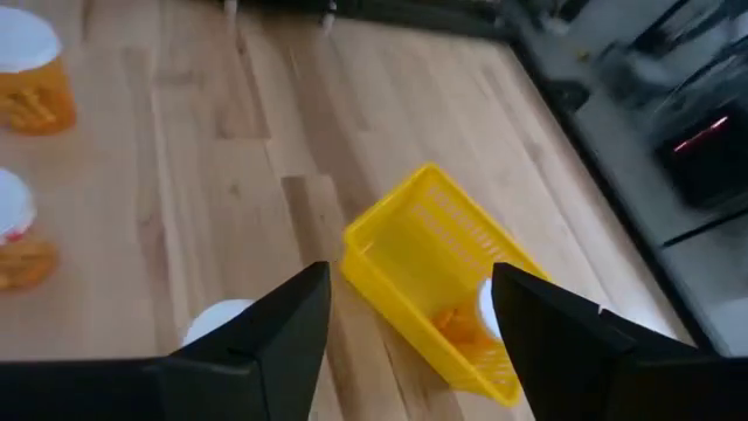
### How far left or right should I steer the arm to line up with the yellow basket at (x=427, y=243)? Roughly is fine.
0.03 meters to the right

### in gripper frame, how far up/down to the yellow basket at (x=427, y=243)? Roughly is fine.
0.09 meters down

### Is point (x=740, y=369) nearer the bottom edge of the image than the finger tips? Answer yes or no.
yes

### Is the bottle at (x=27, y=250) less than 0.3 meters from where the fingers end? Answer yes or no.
yes

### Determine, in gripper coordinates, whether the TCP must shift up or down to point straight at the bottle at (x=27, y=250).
down

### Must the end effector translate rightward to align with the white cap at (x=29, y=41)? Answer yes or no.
no

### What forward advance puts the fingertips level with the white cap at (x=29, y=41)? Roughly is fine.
0.14 meters

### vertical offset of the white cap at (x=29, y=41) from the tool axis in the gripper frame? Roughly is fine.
0.07 meters up

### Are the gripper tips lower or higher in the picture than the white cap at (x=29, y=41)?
lower

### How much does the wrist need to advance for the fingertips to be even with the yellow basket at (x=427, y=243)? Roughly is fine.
0.21 meters

